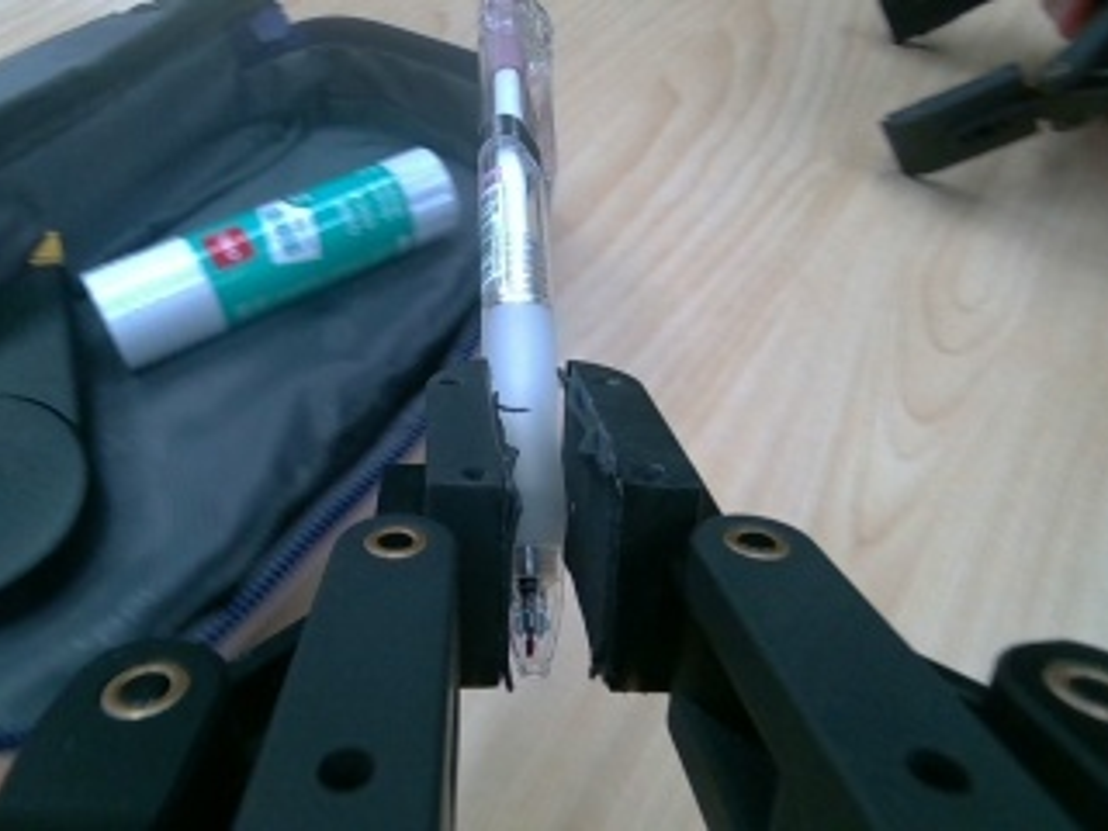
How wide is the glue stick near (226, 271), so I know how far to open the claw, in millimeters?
23 millimeters
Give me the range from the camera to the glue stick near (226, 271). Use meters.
0.182 meters
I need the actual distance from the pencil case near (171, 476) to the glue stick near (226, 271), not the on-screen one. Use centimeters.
5.1 centimeters
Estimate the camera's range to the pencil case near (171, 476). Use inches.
6.7 inches
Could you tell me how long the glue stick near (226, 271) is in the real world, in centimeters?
9.5 centimeters
